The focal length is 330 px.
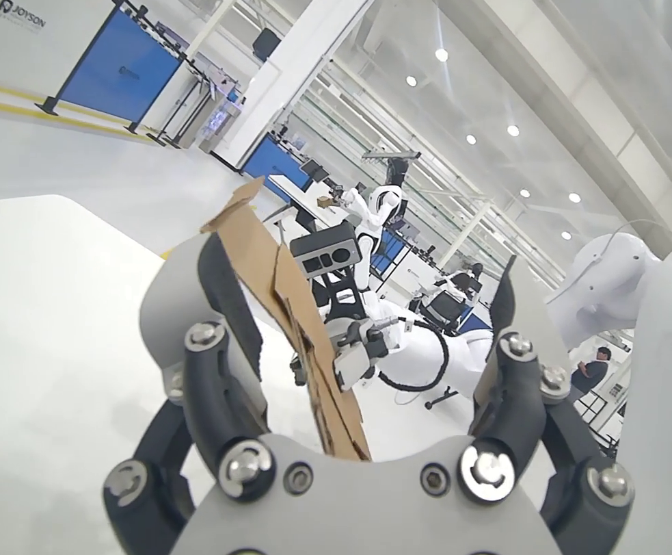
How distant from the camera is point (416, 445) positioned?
2154mm

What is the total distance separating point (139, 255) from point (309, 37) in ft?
15.718

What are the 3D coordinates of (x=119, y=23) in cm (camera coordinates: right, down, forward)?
(-177.9, -205.2, 252.1)

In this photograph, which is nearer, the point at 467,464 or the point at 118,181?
the point at 467,464

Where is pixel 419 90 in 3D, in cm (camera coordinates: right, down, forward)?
(143.5, -324.5, 529.8)

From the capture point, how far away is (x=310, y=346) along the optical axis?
0.626 feet

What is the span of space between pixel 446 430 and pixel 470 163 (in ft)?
16.065

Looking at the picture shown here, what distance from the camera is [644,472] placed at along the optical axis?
0.291 m

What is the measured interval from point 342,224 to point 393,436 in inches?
81.55

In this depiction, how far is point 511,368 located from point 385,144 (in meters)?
6.563

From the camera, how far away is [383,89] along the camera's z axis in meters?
5.558

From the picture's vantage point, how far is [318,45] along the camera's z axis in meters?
4.190

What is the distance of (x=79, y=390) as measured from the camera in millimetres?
349

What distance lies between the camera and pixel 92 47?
2499mm

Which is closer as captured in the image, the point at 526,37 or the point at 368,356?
the point at 368,356

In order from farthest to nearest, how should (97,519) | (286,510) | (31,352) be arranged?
(31,352) > (97,519) > (286,510)

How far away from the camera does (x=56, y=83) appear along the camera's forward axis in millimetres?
2509

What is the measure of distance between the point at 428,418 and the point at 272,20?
6.064m

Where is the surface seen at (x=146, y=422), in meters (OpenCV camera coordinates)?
(-0.201, 0.154, 0.369)

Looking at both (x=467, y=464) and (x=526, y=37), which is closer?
(x=467, y=464)

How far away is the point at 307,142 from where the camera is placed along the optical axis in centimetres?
613.3

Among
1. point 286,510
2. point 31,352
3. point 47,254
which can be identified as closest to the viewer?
point 286,510
